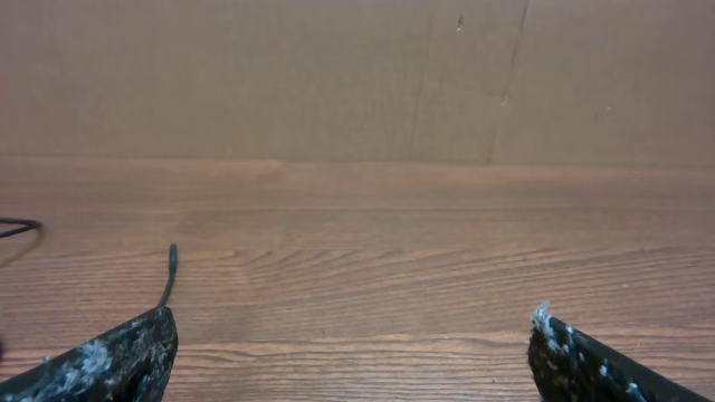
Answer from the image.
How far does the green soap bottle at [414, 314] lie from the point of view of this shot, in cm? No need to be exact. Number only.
Not in frame

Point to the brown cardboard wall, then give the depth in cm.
[358, 77], 57cm

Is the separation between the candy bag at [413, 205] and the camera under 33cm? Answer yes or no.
Not in view

